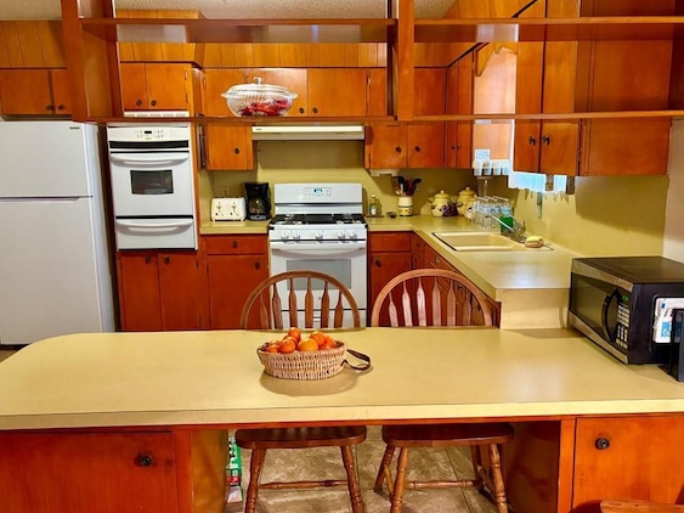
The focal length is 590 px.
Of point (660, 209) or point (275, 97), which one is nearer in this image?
point (275, 97)

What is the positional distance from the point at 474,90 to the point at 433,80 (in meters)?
0.92

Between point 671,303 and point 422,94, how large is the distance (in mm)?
3286

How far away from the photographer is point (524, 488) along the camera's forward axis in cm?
195

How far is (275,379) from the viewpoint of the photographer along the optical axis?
1.63m

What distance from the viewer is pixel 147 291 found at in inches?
175

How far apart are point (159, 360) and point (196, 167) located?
275 centimetres

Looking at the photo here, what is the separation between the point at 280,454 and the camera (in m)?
2.79

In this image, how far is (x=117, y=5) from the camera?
4.07m

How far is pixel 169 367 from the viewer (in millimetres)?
1737

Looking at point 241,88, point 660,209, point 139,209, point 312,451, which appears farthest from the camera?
point 139,209

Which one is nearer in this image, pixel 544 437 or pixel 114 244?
pixel 544 437

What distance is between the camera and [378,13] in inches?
166

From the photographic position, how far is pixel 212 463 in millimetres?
1932

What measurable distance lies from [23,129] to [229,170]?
4.88 ft

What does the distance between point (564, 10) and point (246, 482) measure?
2.29 m

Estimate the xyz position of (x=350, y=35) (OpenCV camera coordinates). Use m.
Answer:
(0.03, -0.72, 1.97)

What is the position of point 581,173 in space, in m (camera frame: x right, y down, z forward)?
(0.89, -0.31, 2.21)

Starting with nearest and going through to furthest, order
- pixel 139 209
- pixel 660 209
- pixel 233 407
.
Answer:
pixel 233 407, pixel 660 209, pixel 139 209

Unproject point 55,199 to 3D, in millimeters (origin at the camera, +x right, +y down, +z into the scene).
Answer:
(-2009, -395, 4212)

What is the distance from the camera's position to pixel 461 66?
4.08 m

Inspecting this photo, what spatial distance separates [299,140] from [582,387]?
372 cm

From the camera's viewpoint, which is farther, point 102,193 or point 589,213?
point 102,193
